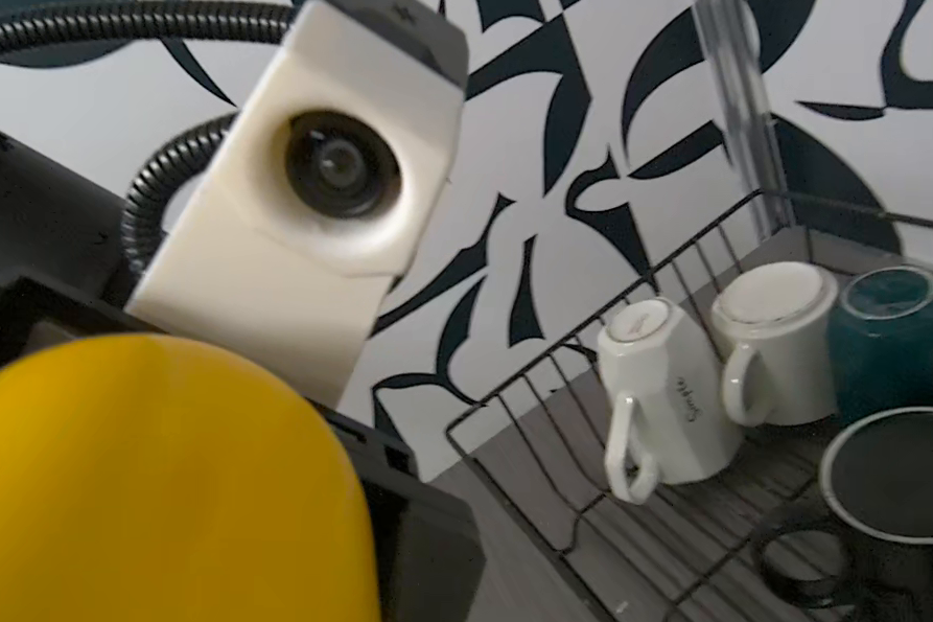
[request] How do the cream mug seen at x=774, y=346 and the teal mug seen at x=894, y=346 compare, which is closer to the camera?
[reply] The teal mug is in front.
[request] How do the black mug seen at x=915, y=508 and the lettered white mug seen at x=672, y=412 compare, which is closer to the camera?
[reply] The black mug is in front.
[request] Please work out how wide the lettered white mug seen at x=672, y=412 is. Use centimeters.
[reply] About 7.8 centimeters, judging by the image.
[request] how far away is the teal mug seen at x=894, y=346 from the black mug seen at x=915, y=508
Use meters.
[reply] About 0.100 meters apart.
